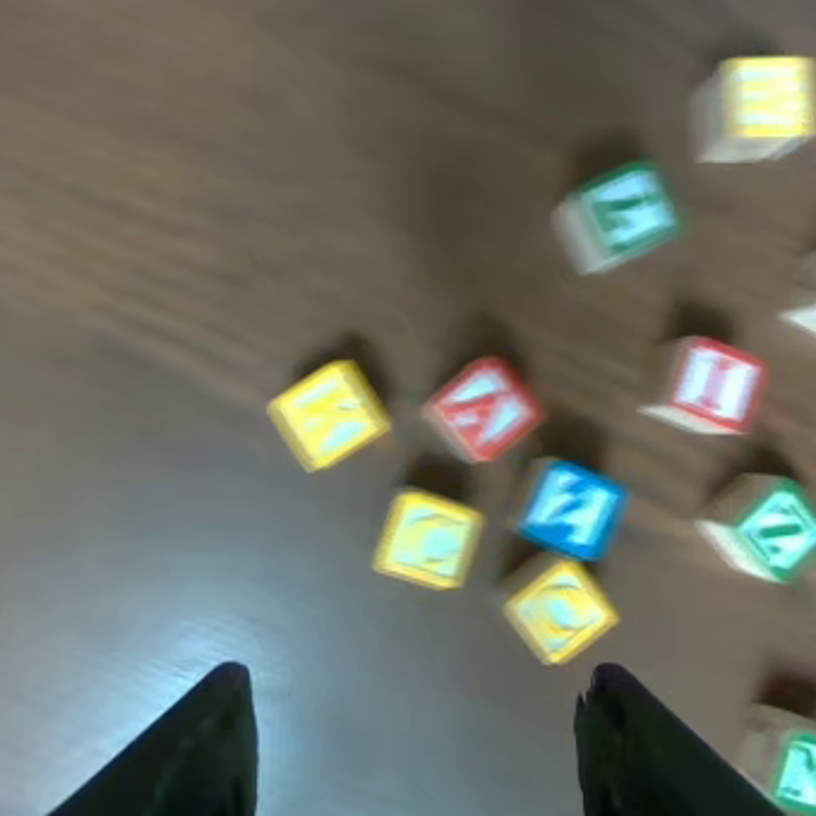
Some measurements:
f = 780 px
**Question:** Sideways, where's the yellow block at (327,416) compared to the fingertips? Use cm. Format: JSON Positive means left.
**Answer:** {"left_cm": 3.0}

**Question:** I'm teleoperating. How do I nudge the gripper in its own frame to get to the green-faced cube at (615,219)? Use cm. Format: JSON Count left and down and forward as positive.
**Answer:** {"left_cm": -7.7, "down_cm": -1.5, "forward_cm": 22.8}

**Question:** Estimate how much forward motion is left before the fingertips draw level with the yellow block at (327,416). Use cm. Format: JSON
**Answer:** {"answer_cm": 18.8}

